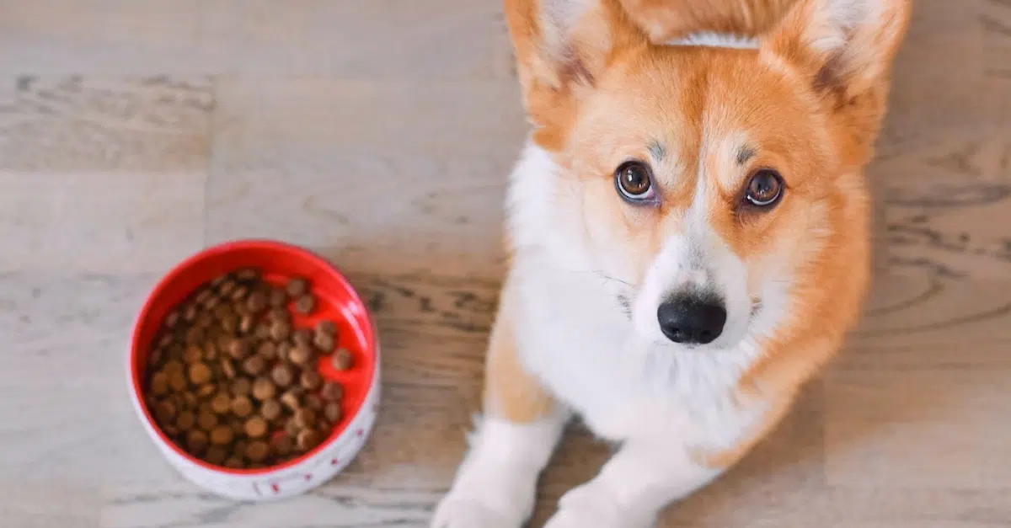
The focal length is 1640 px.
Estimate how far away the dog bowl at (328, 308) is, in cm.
105.3
